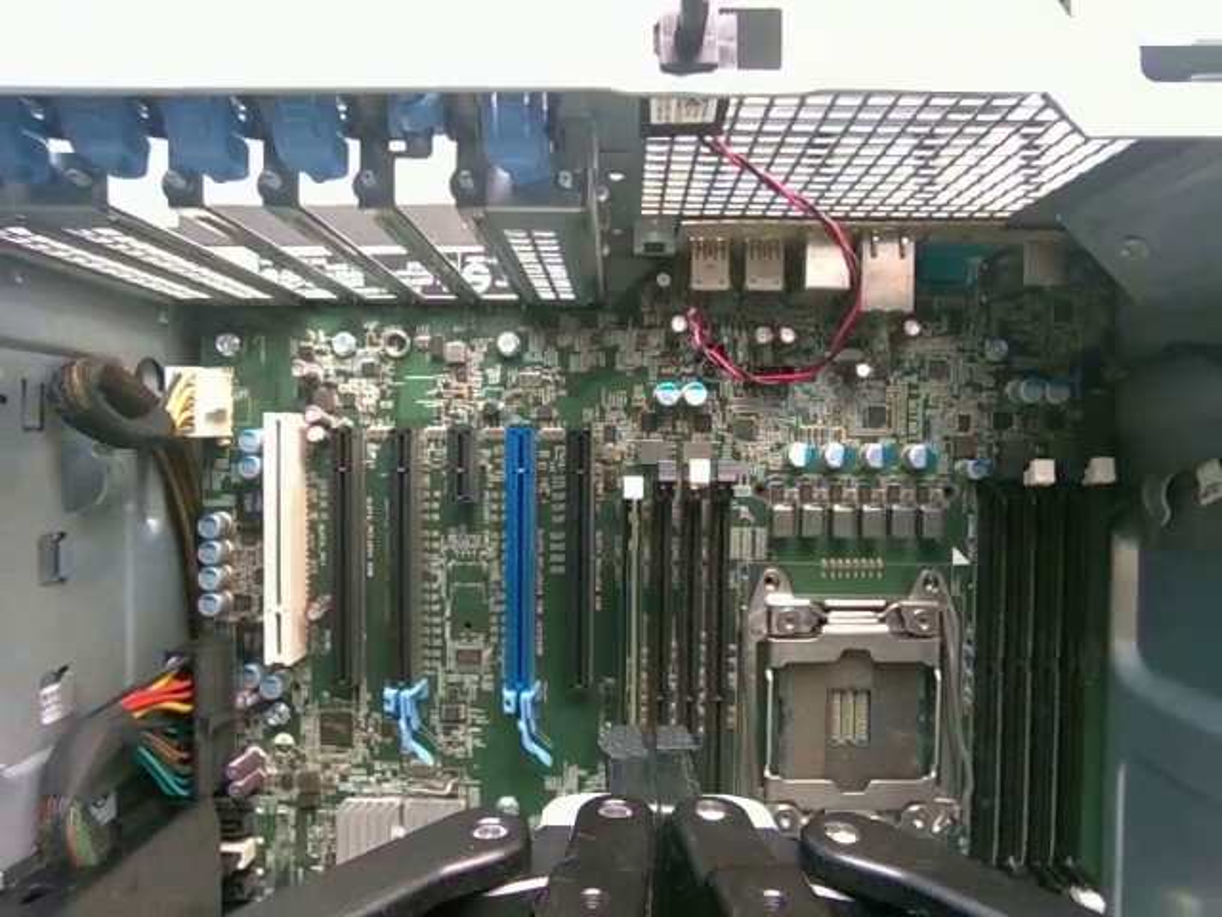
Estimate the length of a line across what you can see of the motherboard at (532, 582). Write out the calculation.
Actual size ~ 27.0 cm
Opposite edges: (206, 604), (976, 554)
Apparent size = sqrt((976 - 206)**2 + (604 - 554)**2) = 772 px
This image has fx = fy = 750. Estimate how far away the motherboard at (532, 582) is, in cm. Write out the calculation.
Depth = focal length * actual size / apparent size = 750 * 27.0 / 772 = 26.2 cm
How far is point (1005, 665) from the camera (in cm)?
26.1
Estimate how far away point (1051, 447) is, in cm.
26.1
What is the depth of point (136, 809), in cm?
23.9
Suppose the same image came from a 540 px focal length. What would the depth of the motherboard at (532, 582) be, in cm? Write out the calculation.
Depth = focal length * actual size / apparent size = 540 * 27.0 / 772 = 18.9 cm
